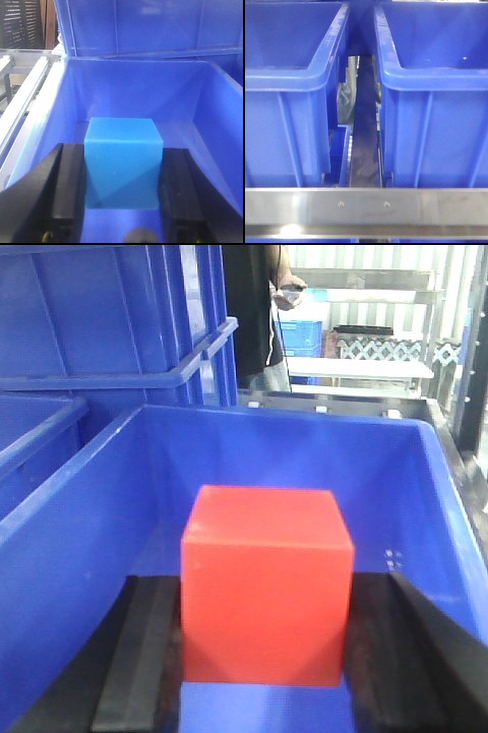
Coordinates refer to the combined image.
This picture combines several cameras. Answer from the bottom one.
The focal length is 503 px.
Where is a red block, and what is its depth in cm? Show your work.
Location: (267, 571)
Edges: (180, 583), (351, 589)
Apparent size = √((351 − 180)² + (589 − 583)²) = 171 px
True size ≈ 3.6 cm
Depth = focal length × true size ÷ apparent size = 503 × 3.6 ÷ 171 = 10.6 cm
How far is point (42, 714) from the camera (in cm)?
7.4
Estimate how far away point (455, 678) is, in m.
0.07
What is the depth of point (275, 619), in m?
0.11
